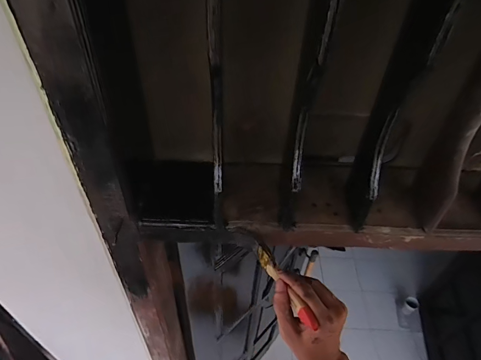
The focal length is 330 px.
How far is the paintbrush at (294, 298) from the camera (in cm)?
42.4
